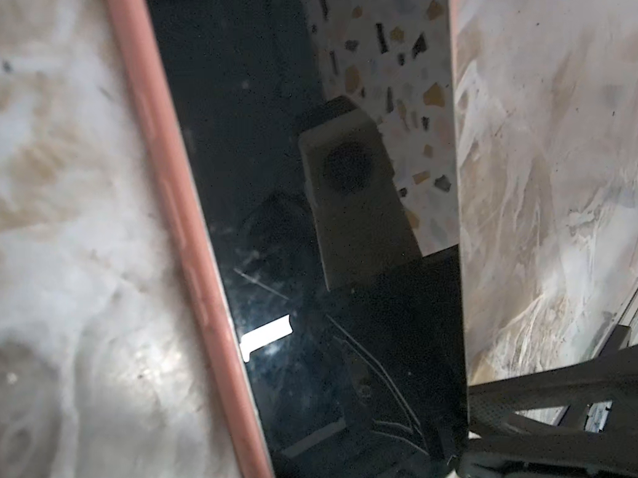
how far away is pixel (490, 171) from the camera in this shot Looking through the camera, pixel (490, 171) is about 16.7 centimetres away.
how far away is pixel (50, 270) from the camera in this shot Looking through the camera, pixel (50, 270) is about 6.0 centimetres away.
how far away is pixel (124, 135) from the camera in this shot Looking through the camera, pixel (124, 135) is about 6.8 centimetres away.
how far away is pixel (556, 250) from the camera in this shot Looking through the camera, pixel (556, 250) is about 23.5 centimetres away.
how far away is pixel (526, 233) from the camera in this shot Looking through the camera, pixel (526, 233) is about 20.1 centimetres away.
